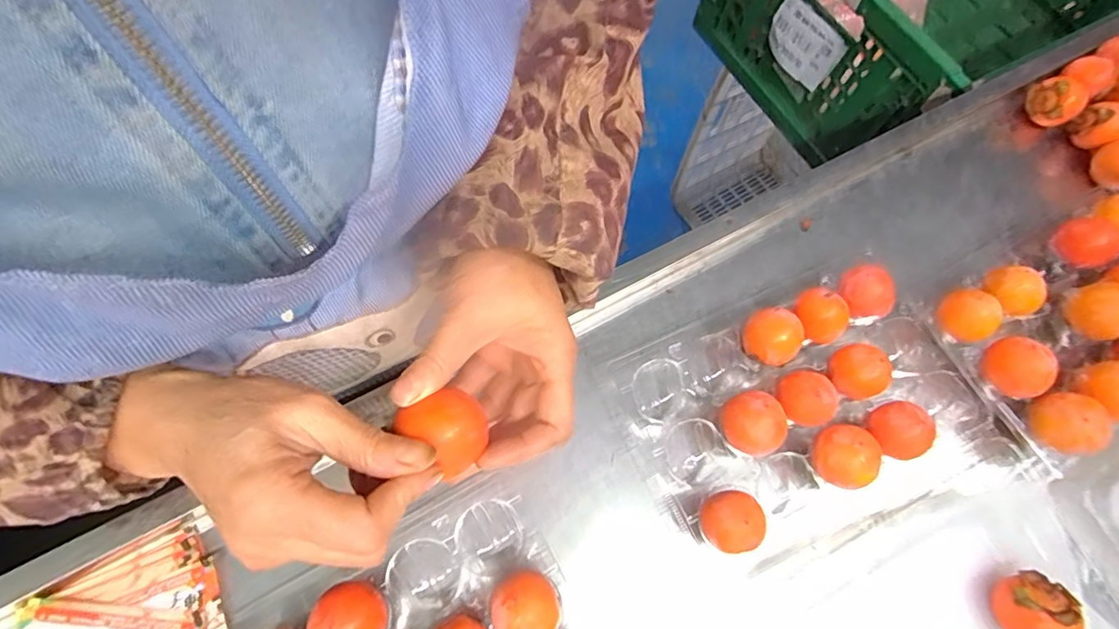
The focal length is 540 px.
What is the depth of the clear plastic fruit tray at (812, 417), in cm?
38.2
